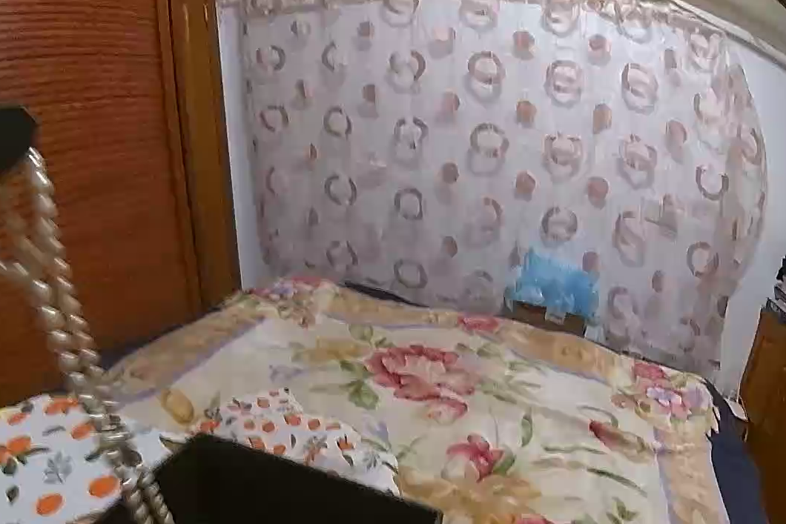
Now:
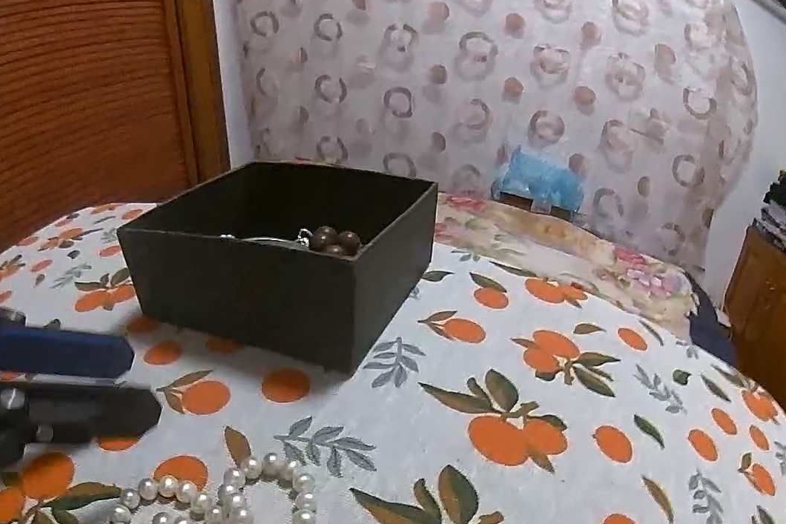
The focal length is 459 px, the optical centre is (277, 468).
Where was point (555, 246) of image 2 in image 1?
[572, 370]
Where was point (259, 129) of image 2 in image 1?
[269, 231]
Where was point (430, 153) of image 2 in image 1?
[441, 258]
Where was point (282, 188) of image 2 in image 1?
[235, 477]
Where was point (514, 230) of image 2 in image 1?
[530, 354]
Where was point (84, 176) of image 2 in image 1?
[76, 297]
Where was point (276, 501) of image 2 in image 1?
out of view
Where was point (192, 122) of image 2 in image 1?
[194, 234]
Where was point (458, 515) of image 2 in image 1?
out of view
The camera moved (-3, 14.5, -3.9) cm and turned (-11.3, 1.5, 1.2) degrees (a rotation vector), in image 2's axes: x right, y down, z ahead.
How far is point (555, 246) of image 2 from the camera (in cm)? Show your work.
In image 1: (572, 370)
Lens distortion: too large to triangulate
Depth ≈ 92.3 cm
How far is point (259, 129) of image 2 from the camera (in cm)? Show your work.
In image 1: (269, 231)
Lens distortion: too large to triangulate
Depth ≈ 181.0 cm
